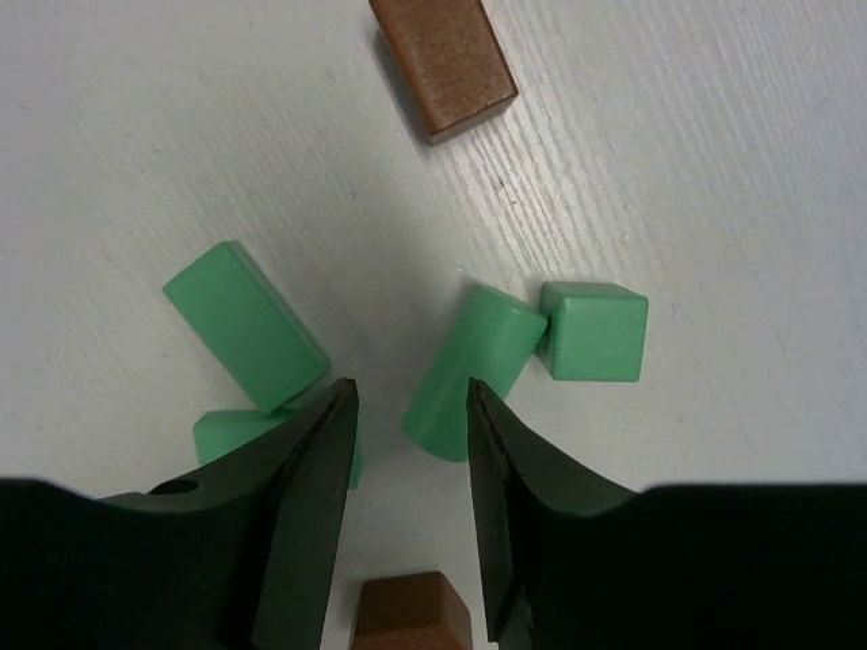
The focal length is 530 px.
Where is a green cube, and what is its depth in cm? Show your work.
Position in the image: (594, 339)
Endpoints: (548, 330), (643, 334)
Size in pixels = sqrt((643 - 548)^2 + (334 - 330)^2) = 95 px
Real size: about 3.1 cm
Distance from the camera = focal length * real size / size in pixels = 530 * 3.1 / 95 = 17.3 cm
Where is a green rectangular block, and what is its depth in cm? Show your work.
Position in the image: (224, 294)
Endpoints: (195, 260), (300, 391)
Size in pixels = sqrt((300 - 195)^2 + (391 - 260)^2) = 168 px
Real size: about 5.9 cm
Distance from the camera = focal length * real size / size in pixels = 530 * 5.9 / 168 = 18.6 cm
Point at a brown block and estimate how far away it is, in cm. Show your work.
Position in the image: (443, 46)
Endpoints: (403, 72), (492, 31)
Size in pixels = sqrt((492 - 403)^2 + (72 - 31)^2) = 98 px
Real size: about 2.8 cm
Distance from the camera = focal length * real size / size in pixels = 530 * 2.8 / 98 = 15.1 cm
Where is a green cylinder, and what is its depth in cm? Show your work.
Position in the image: (495, 335)
Endpoints: (431, 454), (514, 298)
Size in pixels = sqrt((514 - 431)^2 + (454 - 298)^2) = 177 px
Real size: about 6.1 cm
Distance from the camera = focal length * real size / size in pixels = 530 * 6.1 / 177 = 18.3 cm
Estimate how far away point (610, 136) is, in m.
0.187
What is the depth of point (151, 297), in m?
0.201
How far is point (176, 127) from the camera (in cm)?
18.7
